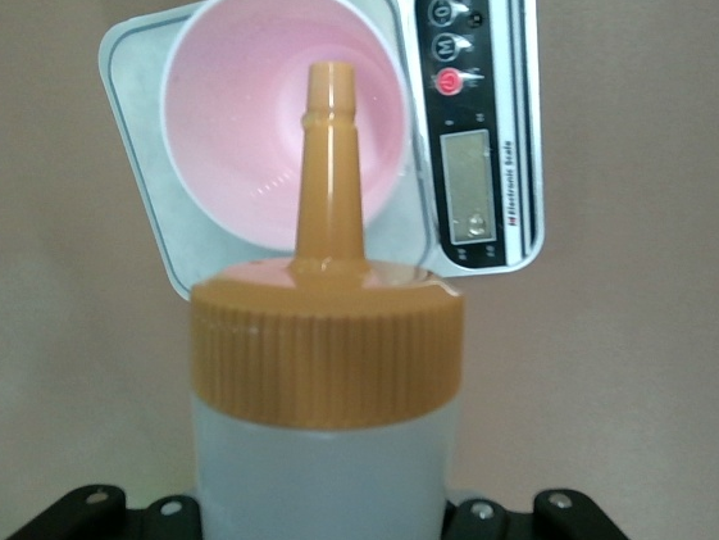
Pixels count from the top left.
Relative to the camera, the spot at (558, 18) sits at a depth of 23 cm.
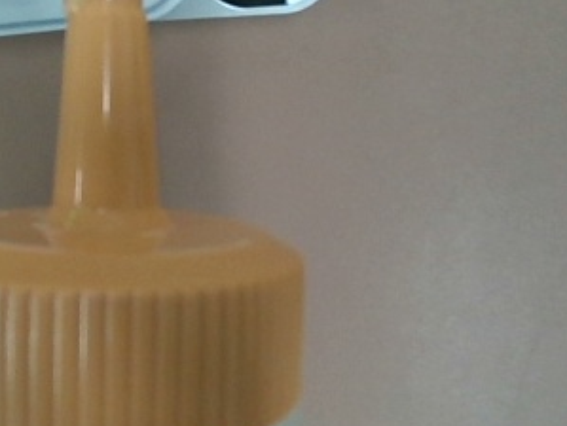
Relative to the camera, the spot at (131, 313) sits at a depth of 9 cm.
